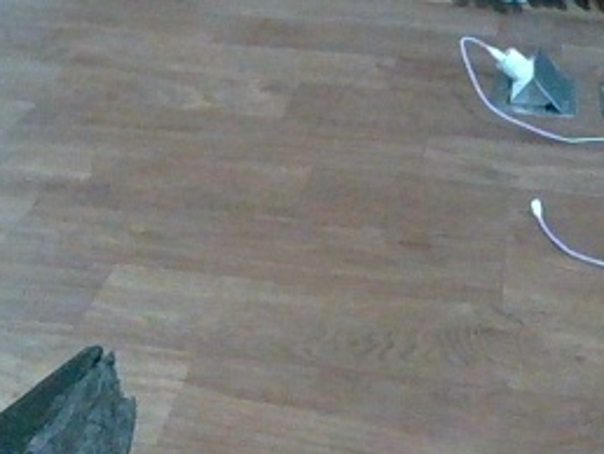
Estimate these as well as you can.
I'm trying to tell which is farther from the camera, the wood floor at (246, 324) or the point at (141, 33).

the point at (141, 33)

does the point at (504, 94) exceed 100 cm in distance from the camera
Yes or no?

yes

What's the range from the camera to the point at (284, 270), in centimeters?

103.2 cm

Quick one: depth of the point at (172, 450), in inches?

32.7 in

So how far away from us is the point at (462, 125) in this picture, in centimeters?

128.8 cm

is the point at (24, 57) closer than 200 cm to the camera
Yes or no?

yes

